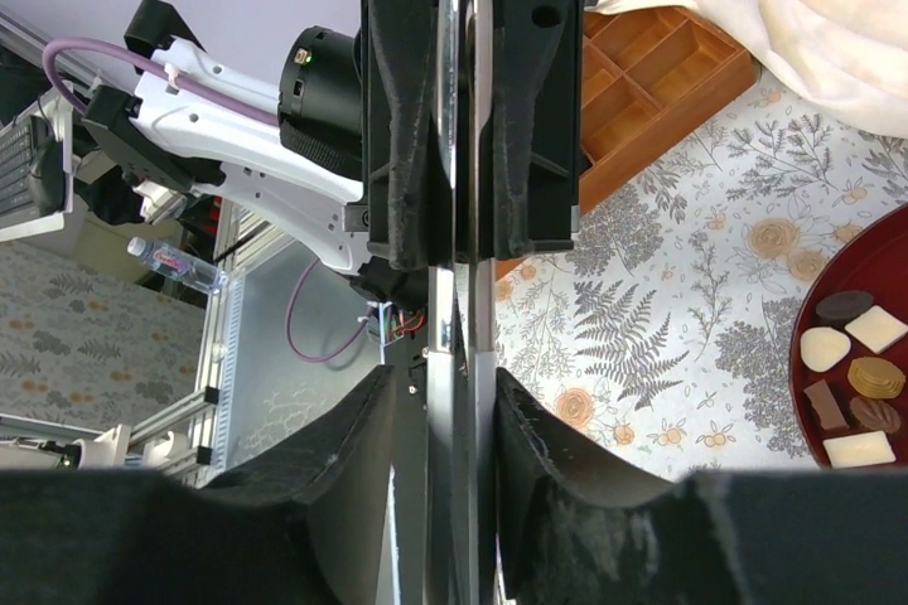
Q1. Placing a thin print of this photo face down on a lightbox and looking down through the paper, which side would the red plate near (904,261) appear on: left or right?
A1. left

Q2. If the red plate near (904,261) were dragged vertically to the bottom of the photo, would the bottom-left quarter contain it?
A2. no

